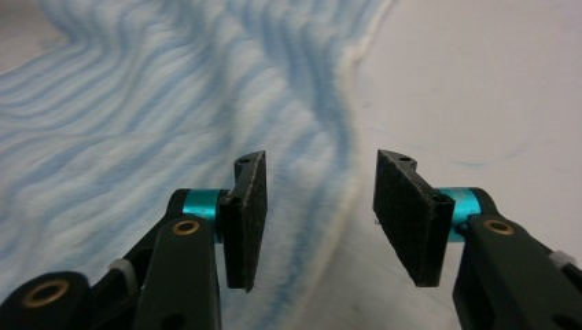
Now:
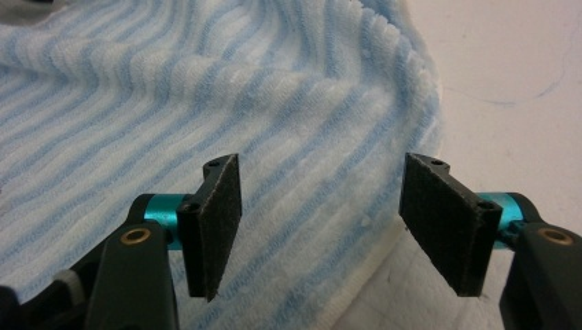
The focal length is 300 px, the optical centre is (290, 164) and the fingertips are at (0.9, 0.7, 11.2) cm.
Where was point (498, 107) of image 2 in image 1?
[468, 168]
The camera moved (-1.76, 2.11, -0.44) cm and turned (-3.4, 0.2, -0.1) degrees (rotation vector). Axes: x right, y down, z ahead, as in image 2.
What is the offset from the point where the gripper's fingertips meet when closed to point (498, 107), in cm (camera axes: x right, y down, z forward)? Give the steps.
In image 1: (468, 168)
Lens distortion: small
With the camera's turn undone = (468, 168) rotated by (3.4, -0.2, 0.1) degrees = (467, 151)
Parallax in y = 151 - 107 = 44 px
Pixels from centre = 151 - 164 = -13 px
Depth = (focal length * move down - pixels from centre * move ahead) / parallax = (300 * 2.11 - (-13) * (-0.44)) / 44 = (633 - 5.72) / 44 = 627.28 / 44 = 14.3 cm
Right of the camera ≈ 10.1 cm
Down from the camera ≈ -2.7 cm
From the fingertips = (right, down, depth) - fingertips = (10.1, -2.7, 14.3) - (0.9, 0.7, 11.2) = (9.2, -3.4, 3.1) cm
Between the fingers? no
